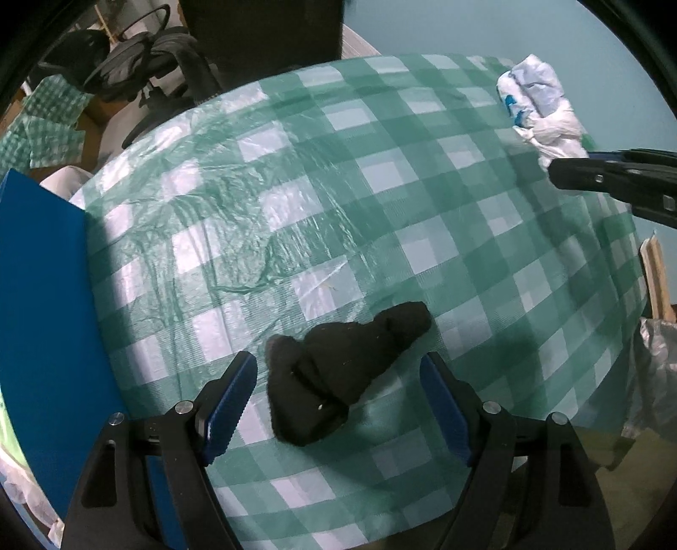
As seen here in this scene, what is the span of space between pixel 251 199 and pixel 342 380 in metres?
0.123

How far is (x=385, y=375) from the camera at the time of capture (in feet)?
0.467

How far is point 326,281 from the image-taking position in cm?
15.0

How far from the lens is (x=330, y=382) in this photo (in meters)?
0.109

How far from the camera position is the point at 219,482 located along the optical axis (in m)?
0.128

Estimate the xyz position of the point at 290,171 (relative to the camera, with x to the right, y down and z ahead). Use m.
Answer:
(-0.032, -0.076, 0.159)

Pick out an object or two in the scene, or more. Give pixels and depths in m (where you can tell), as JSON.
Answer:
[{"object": "green checked tablecloth", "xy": [381, 191], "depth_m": 0.159}, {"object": "blue box", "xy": [47, 305]}, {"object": "crinkled silver bag", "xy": [656, 372]}]

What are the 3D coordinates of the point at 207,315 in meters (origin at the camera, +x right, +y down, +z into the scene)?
(-0.080, 0.019, 0.145)

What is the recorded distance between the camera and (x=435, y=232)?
0.510ft

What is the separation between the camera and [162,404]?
13.5 cm

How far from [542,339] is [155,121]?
5.077ft

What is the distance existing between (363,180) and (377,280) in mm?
67

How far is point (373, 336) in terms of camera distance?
12.0cm

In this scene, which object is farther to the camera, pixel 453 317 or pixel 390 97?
pixel 390 97

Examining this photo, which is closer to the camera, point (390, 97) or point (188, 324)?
point (188, 324)

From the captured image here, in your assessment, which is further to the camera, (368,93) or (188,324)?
(368,93)

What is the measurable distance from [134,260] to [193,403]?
14.0 centimetres

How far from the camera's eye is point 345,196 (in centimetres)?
15.7
